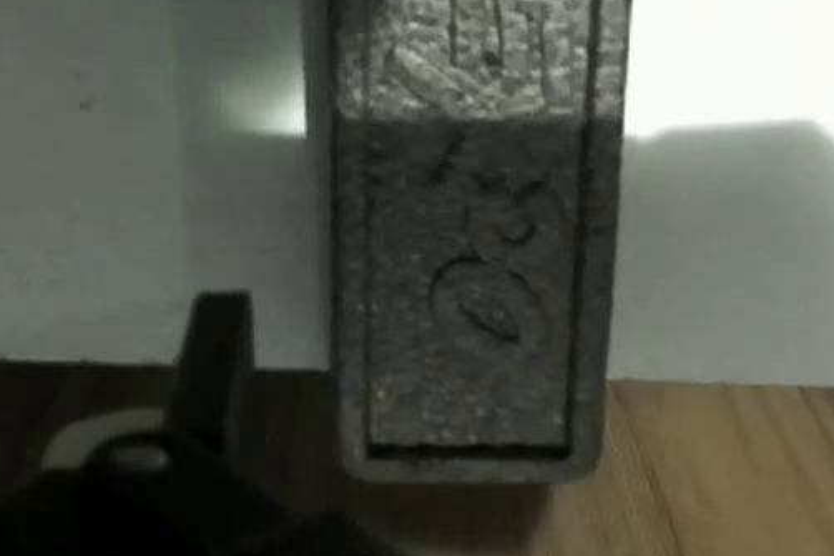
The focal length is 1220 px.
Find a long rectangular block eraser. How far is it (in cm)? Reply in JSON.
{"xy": [482, 123], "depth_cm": 20.7}
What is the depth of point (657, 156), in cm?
23.0
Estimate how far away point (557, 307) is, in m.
0.216
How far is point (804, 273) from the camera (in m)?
0.235
